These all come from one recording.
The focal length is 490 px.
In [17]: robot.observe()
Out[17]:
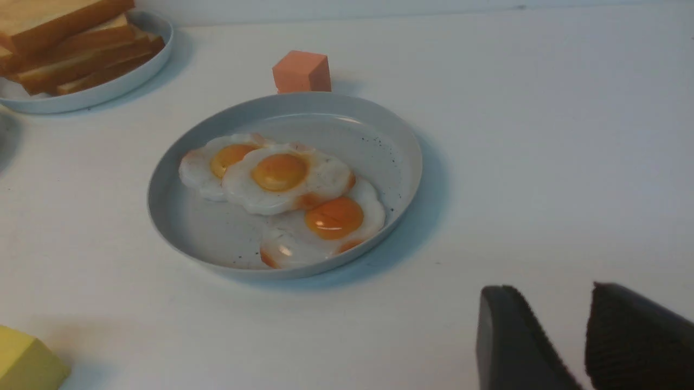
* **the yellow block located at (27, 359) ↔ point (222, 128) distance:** 21 cm
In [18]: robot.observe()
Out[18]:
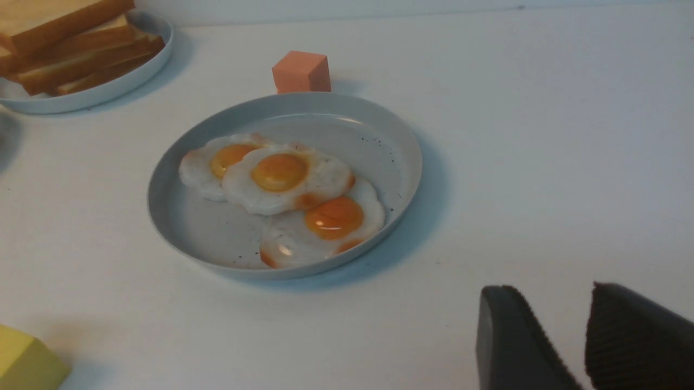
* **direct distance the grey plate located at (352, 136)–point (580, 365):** 22 cm
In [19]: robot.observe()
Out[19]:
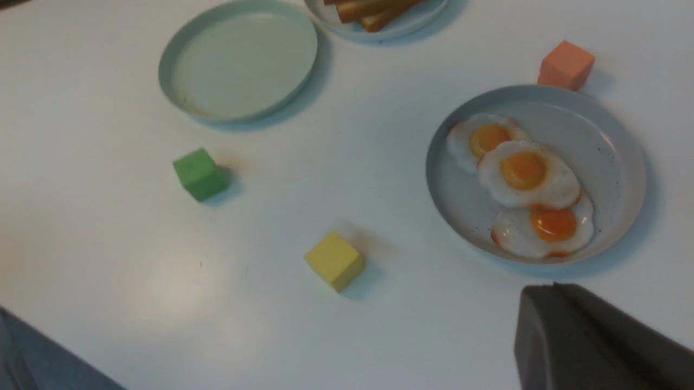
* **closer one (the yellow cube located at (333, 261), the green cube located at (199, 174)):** the yellow cube
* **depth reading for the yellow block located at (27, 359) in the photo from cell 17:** 23 cm
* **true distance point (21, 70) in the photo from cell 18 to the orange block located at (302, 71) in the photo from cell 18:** 26 cm
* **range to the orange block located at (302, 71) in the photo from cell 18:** 40 cm
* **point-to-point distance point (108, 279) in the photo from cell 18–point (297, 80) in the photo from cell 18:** 21 cm
